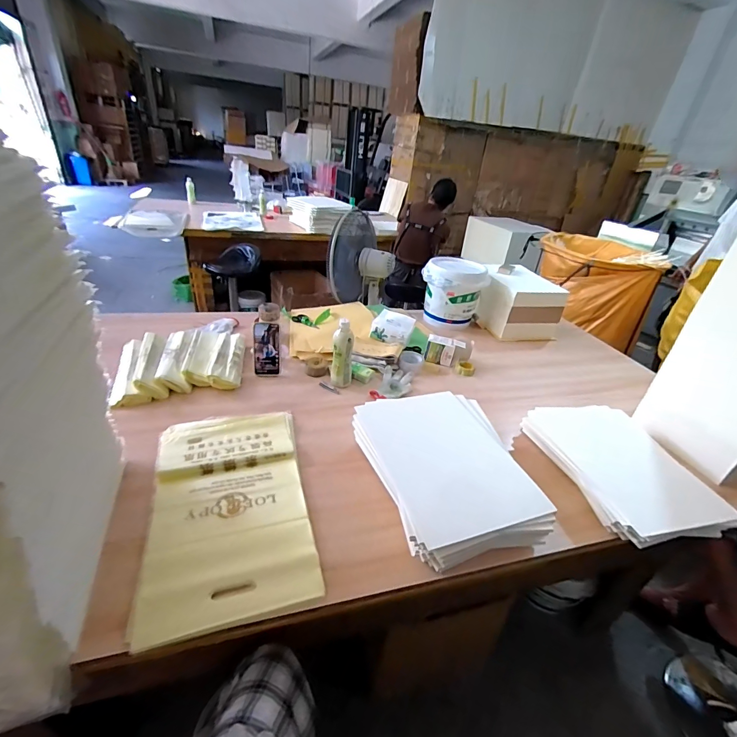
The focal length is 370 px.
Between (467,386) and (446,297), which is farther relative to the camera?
(446,297)

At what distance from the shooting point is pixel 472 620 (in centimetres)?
110.4

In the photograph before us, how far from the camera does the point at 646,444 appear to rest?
884 millimetres

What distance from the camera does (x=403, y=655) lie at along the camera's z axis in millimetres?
1083

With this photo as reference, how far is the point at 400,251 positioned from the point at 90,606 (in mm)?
2367

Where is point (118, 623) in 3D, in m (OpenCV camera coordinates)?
(-0.376, 0.385, 0.553)

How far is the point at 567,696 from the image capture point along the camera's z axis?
1.145 m

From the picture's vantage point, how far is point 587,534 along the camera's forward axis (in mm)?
757

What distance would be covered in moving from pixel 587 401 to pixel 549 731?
1.000 m

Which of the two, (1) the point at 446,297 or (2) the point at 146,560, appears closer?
(2) the point at 146,560

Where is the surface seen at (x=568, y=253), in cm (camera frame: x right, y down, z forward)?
(122.6, -70.3, 225.6)

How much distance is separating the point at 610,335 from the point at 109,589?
2508mm

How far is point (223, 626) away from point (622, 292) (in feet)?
7.990

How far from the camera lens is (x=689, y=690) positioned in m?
1.193

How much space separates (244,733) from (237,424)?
0.570 m

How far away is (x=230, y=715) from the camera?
528 millimetres

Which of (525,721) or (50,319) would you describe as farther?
(525,721)

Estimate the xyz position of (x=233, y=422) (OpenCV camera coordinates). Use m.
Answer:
(-0.336, 0.135, 0.916)

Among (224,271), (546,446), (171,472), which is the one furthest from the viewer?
(224,271)

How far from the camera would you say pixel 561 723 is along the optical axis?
110.8cm

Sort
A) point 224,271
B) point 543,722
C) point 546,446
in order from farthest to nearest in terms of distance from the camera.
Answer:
point 224,271, point 543,722, point 546,446

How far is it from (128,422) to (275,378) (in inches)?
15.48

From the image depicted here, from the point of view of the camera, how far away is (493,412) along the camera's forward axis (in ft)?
3.790
